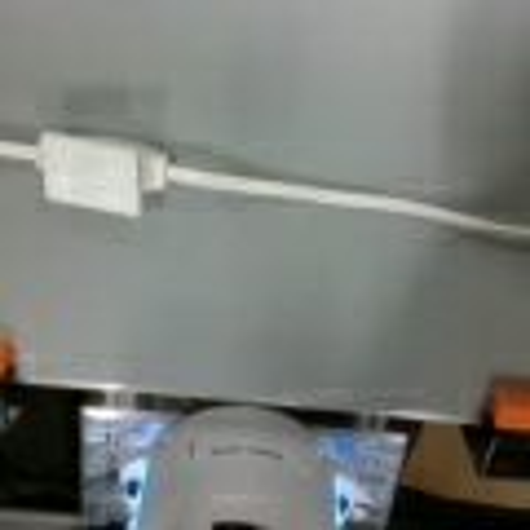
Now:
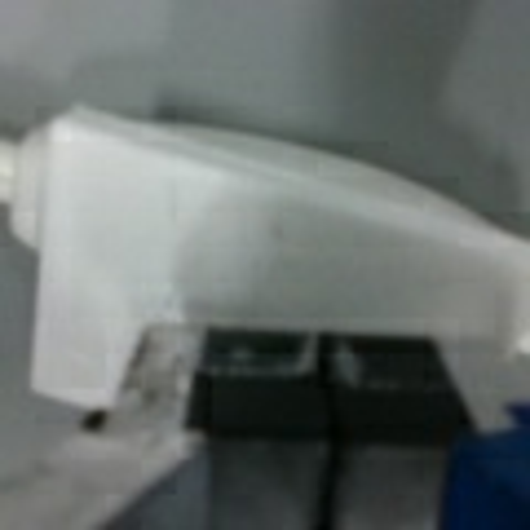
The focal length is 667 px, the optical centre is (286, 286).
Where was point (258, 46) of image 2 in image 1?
[87, 111]
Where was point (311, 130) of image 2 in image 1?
[105, 129]
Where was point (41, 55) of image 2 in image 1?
[35, 122]
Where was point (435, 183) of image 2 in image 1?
[141, 138]
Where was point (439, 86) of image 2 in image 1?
[133, 114]
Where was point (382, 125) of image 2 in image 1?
[123, 125]
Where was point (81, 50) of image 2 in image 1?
[44, 119]
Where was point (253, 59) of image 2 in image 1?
[87, 114]
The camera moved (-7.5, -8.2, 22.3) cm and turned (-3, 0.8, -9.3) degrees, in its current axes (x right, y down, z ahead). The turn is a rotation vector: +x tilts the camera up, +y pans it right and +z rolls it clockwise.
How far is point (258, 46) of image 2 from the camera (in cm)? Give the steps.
In image 1: (87, 111)
Lens distortion: small
With the camera's turn undone = (87, 111) rotated by (3, -0.8, 9.3) degrees = (108, 41)
Disparity in x = 108 − 258 = -150 px
Pixels from centre = 108 − 286 = -178 px
Depth = (focal length × move right − pixels from centre × move ahead) / disparity = (667 × (-7.5) − (-178) × 22.3) / (-150) = (-5002.5 − (-3969.4)) / (-150) = -1033.1 / (-150) = 6.9 cm
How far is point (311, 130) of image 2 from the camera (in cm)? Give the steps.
In image 1: (105, 129)
Lens distortion: small
With the camera's turn undone = (105, 129) rotated by (3, -0.8, 9.3) degrees = (123, 62)
Disparity in x = 123 − 311 = -188 px
Pixels from centre = 123 − 286 = -163 px
Depth = (focal length × move right − pixels from centre × move ahead) / disparity = (667 × (-7.5) − (-163) × 22.3) / (-188) = (-5002.5 − (-3634.9)) / (-188) = -1367.6 / (-188) = 7.3 cm
